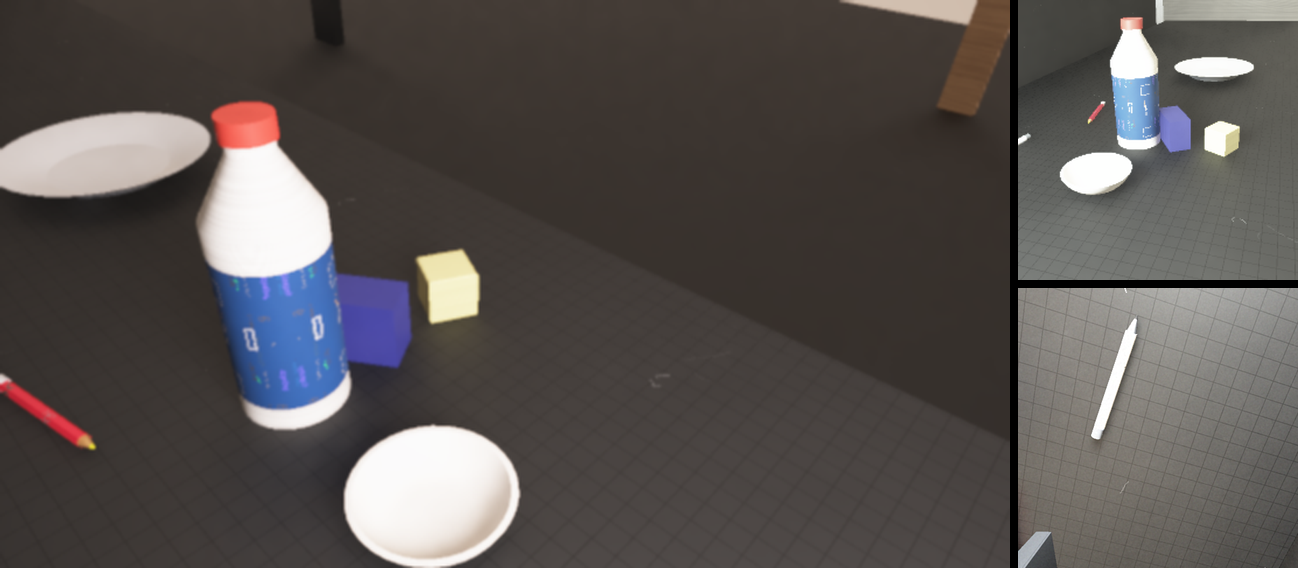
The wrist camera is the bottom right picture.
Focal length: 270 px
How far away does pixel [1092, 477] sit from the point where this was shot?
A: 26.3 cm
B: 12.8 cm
A
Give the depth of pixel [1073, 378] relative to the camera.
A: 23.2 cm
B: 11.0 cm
A
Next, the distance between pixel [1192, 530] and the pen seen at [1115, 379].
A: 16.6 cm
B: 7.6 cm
A
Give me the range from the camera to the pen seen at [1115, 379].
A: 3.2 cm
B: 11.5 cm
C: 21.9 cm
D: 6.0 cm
C
